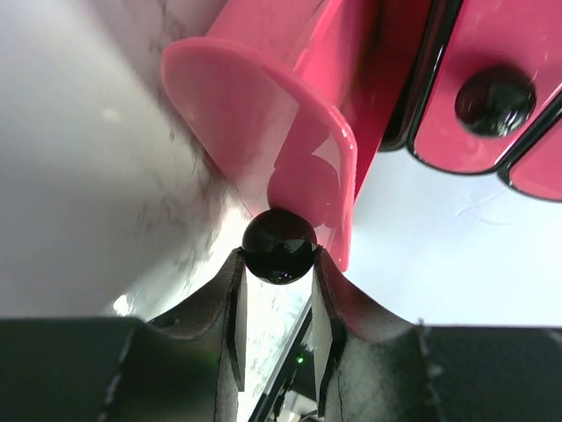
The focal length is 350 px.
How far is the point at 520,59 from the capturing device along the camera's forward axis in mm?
138

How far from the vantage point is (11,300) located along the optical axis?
7.1cm

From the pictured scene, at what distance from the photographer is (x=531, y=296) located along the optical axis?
0.62 metres

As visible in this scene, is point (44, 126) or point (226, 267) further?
point (226, 267)

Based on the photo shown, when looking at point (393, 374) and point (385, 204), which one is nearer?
point (393, 374)

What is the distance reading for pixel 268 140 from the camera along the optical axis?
10.0cm

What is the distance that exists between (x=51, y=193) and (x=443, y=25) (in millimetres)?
150

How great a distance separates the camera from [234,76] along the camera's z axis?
8.1 centimetres

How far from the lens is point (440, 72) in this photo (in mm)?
159

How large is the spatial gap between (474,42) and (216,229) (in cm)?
13.2

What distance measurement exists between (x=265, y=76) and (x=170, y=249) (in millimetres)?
72

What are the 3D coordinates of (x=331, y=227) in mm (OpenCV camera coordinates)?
(17, 6, 133)

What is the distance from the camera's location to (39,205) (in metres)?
0.07

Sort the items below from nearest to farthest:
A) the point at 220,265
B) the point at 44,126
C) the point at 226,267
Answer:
the point at 44,126 → the point at 226,267 → the point at 220,265

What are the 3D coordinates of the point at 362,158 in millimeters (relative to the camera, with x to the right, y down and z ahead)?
(52, -36, 234)

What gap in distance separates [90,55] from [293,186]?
0.226 ft

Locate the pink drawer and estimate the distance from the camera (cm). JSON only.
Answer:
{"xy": [255, 97], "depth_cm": 8.6}

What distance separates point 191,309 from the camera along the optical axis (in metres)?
0.08
